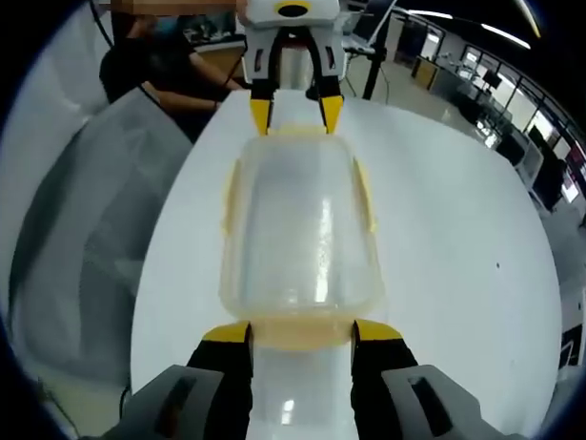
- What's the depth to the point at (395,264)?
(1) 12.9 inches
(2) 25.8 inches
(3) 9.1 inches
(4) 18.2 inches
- (3)
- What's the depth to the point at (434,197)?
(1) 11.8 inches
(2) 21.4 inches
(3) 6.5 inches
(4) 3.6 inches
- (1)
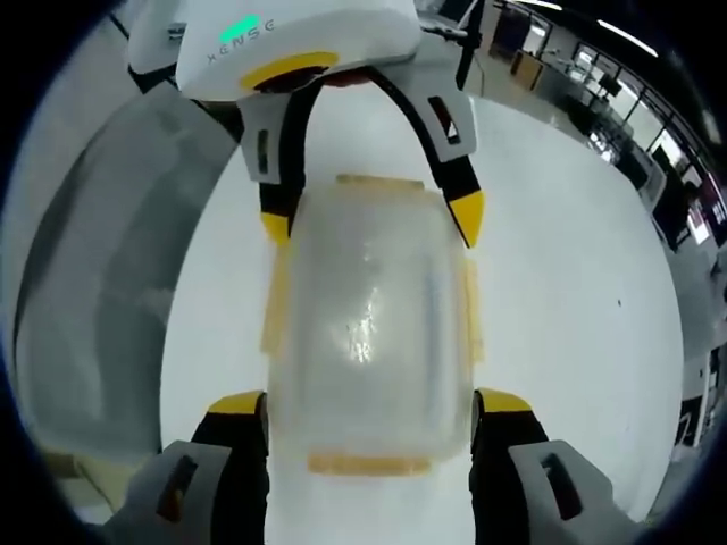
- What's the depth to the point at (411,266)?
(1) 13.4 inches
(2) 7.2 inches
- (2)
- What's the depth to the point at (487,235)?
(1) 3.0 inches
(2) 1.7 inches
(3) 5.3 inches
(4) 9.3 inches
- (4)
